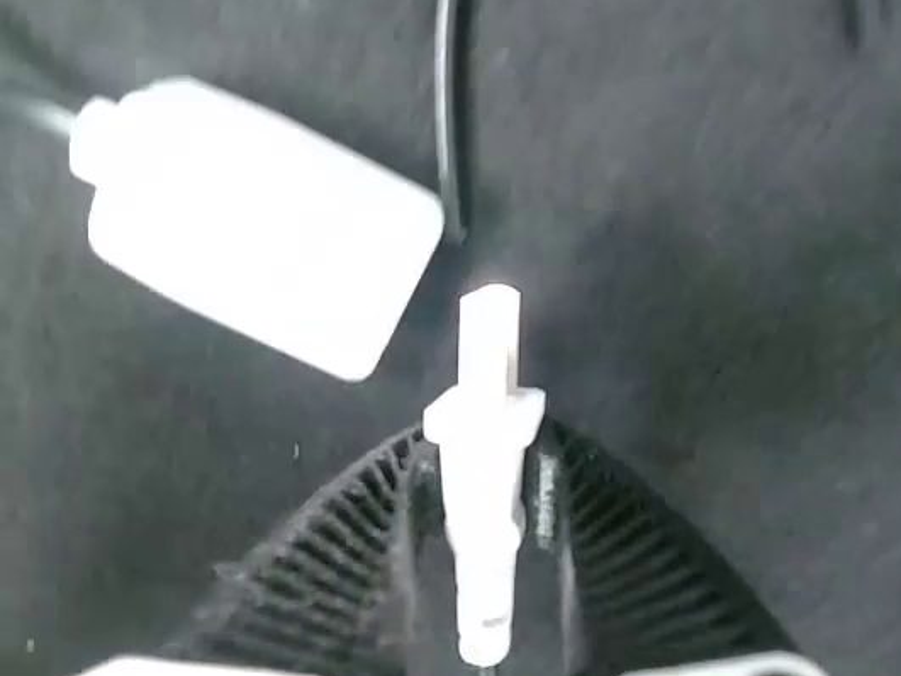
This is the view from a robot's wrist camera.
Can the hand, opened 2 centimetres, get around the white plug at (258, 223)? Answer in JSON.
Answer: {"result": false}
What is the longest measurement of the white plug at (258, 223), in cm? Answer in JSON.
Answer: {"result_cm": 6.0}
